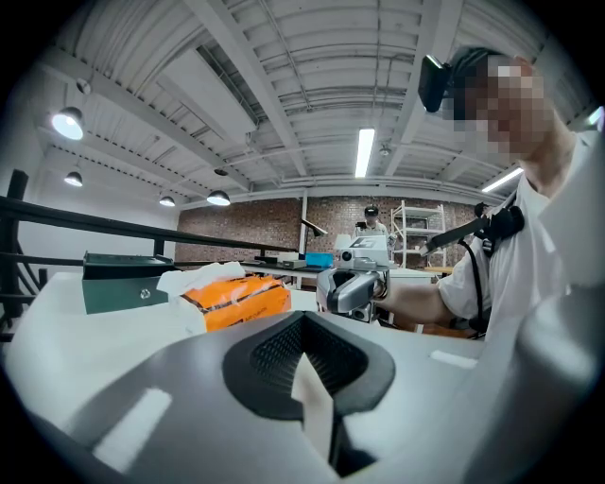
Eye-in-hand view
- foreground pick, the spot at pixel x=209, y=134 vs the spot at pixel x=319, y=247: the spot at pixel x=209, y=134
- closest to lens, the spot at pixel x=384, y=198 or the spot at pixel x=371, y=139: the spot at pixel x=371, y=139
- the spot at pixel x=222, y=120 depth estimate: 1.43 metres
